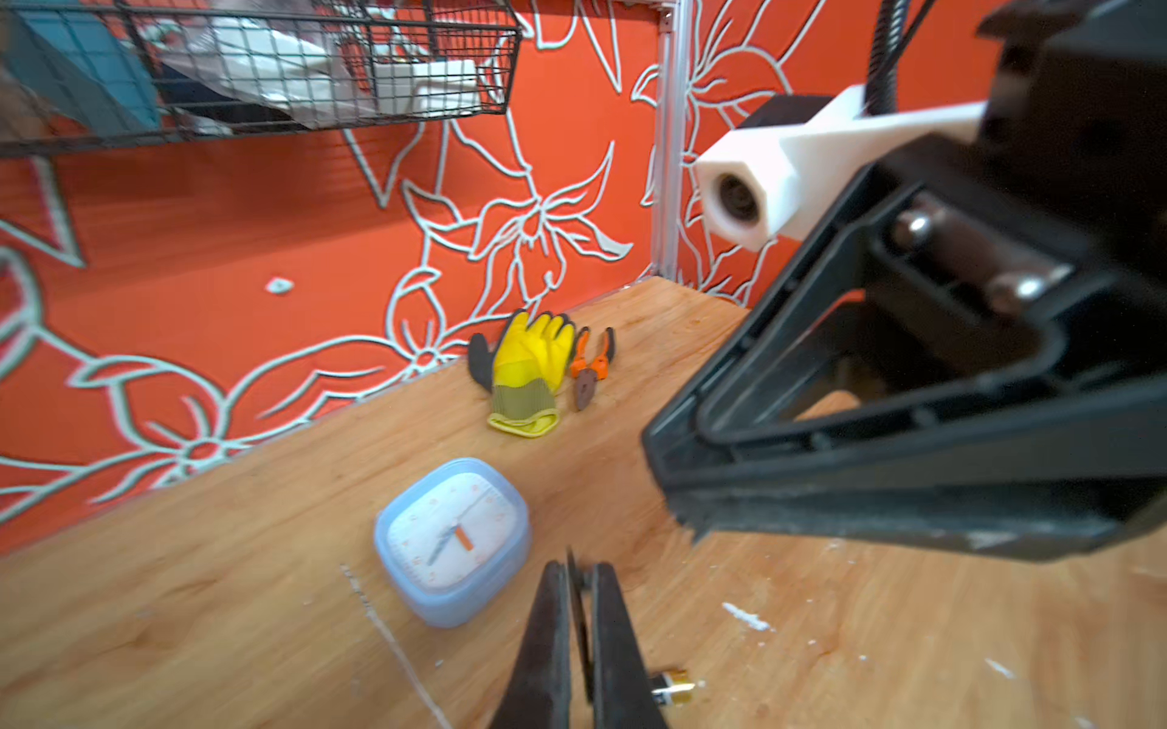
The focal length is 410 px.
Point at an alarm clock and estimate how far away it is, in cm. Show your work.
Position in the image: (451, 537)
Opposite edges: (411, 486), (497, 591)
Apparent span = sqrt((497 - 411)^2 + (591 - 486)^2) = 136 px
Real span ≈ 9.4 cm
Distance from the camera = focal length * real span / apparent span = 410 * 9.4 / 136 = 28.3 cm
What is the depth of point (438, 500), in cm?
29.9
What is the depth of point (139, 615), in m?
0.281
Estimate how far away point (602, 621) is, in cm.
7.5
